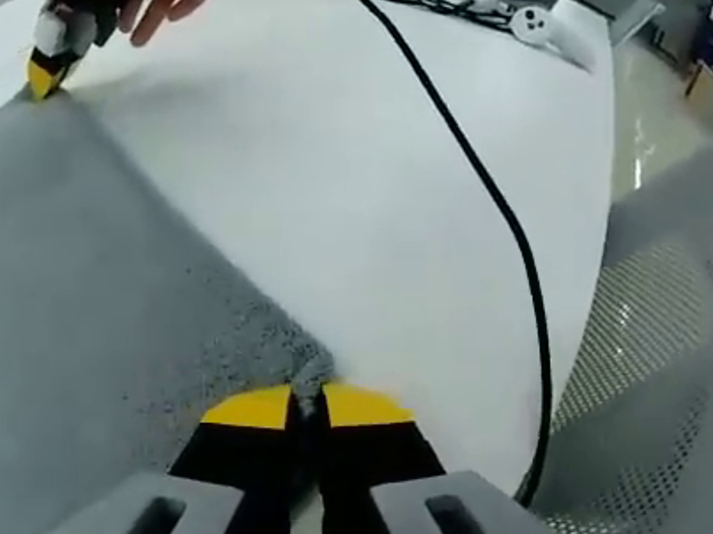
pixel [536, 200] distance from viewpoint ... 21.7 centimeters
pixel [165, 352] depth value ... 11.8 centimeters
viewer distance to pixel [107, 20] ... 17.3 centimeters
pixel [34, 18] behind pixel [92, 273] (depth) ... 19.2 centimeters
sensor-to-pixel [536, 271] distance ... 18.2 centimeters
